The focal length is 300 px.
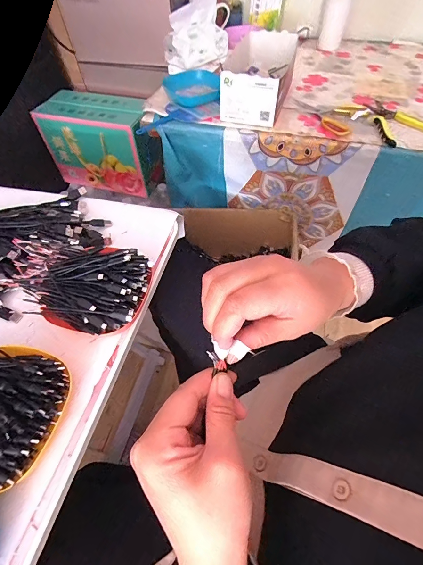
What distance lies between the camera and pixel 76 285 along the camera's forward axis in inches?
15.07

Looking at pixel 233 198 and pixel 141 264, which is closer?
pixel 141 264

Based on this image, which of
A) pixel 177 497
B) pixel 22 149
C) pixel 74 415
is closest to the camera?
pixel 177 497

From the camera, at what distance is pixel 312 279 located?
22.0cm

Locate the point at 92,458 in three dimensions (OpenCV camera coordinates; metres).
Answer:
(-0.309, 0.456, 0.772)

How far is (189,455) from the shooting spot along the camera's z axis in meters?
0.179

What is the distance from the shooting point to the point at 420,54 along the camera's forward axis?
2.733ft

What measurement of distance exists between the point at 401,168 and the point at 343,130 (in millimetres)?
141

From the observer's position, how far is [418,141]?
0.597m

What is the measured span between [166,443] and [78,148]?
37.80 inches

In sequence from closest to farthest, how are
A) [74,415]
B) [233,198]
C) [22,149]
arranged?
1. [74,415]
2. [233,198]
3. [22,149]

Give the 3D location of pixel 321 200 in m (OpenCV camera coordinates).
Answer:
(0.268, -0.201, 0.728)

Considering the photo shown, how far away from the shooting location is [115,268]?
1.274 feet

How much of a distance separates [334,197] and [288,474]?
0.637 m

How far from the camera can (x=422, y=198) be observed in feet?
2.137

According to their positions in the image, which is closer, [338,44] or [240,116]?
[240,116]

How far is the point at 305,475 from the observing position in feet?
0.708

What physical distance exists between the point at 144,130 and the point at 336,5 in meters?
0.618

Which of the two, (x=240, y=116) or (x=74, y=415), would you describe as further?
(x=240, y=116)

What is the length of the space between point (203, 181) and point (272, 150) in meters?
0.212

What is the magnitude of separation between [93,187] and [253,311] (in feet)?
3.219

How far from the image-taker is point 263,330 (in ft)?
0.734

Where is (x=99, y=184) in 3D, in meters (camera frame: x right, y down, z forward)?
(-0.375, -0.329, 0.998)
